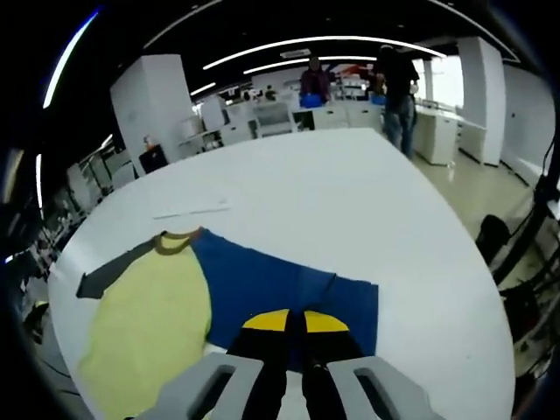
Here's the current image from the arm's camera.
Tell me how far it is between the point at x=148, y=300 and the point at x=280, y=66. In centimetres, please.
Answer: 688cm
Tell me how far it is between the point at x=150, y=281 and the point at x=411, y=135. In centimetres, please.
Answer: 241cm
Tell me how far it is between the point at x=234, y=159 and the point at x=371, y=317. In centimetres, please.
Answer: 70cm
